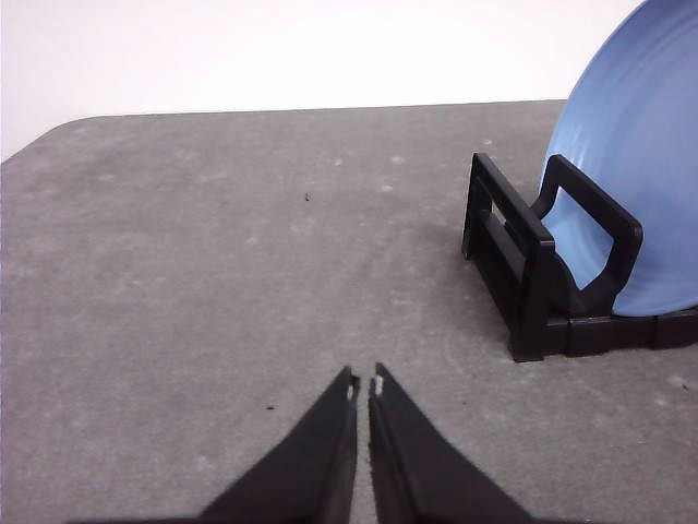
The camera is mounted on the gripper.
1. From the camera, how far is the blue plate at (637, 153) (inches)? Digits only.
12.7
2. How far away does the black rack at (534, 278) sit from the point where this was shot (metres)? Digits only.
0.254
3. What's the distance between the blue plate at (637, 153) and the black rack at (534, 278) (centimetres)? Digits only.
13.7
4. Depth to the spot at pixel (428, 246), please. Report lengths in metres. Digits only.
0.389
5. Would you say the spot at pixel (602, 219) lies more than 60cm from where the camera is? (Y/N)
N
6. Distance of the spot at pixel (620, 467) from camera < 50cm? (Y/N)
Y
